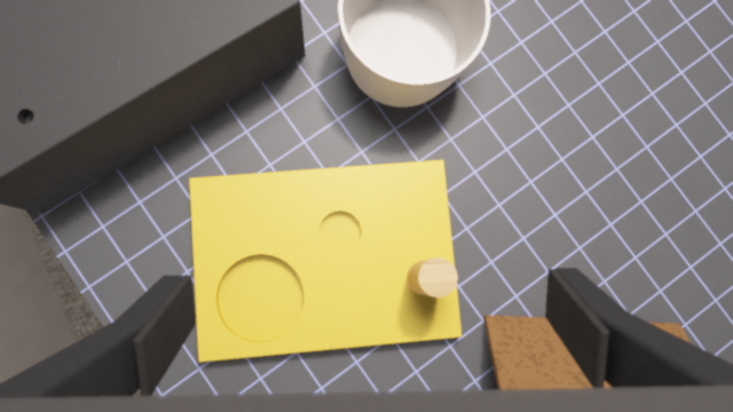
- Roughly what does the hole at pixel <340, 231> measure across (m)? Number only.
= 0.021
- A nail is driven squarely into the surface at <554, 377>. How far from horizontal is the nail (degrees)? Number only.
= 47
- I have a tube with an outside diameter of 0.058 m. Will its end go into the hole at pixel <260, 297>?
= No.
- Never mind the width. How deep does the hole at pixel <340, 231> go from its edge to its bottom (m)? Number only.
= 0.004
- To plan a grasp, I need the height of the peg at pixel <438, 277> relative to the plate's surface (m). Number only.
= 0.037
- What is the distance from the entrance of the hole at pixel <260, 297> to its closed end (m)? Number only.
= 0.006
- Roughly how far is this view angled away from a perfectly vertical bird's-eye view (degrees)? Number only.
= 8
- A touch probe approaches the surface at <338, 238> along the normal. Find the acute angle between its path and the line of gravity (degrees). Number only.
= 0
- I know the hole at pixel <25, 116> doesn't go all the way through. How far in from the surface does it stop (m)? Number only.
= 0.007
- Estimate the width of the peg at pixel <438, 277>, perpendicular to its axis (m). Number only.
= 0.017
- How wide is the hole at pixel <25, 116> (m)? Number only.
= 0.006
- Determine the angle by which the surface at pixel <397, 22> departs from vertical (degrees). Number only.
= 90
